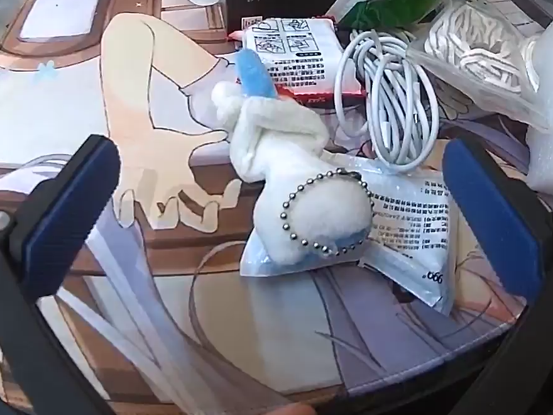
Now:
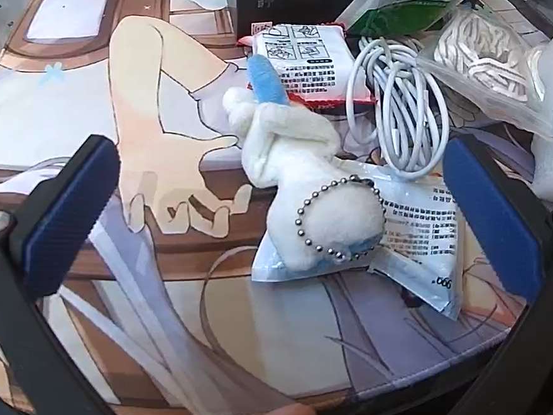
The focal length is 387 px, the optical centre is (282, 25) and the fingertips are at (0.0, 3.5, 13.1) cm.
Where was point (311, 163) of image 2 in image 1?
[299, 157]
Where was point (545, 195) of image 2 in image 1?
[541, 187]
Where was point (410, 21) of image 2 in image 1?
[401, 13]
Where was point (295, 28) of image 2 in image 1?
[285, 22]
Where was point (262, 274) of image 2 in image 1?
[251, 269]
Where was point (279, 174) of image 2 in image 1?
[267, 168]
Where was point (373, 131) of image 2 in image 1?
[364, 124]
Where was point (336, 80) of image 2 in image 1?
[326, 73]
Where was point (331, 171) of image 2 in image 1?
[318, 165]
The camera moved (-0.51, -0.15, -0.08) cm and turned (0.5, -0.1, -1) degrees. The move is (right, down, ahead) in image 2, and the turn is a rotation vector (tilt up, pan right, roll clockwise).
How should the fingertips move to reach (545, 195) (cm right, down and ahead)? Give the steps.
Match in image 1: (541, 187)
Lens distortion: too large to triangulate
Depth by eye ≈ 13.3 cm
Right of the camera ≈ 11.9 cm
Down from the camera ≈ 7.7 cm
From the fingertips = (right, down, depth) - fingertips = (11.9, 7.7, 13.3) - (0.0, 3.5, 13.1) = (11.9, 4.2, 0.2) cm
Between the fingers? no
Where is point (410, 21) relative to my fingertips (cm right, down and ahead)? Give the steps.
Match in image 1: (401, 13)
Lens distortion: small
Without the rotation = (401, 13) rotated by (-0.5, 0.1, 1) degrees = (402, 18)
Disparity in x = 402 - 410 = -8 px, too small to triangulate
Depth by eye ≈ 22.7 cm
Right of the camera ≈ 7.7 cm
Down from the camera ≈ -0.3 cm
From the fingertips = (right, down, depth) - fingertips = (7.7, -0.3, 22.7) - (0.0, 3.5, 13.1) = (7.7, -3.8, 9.6) cm
Between the fingers? no
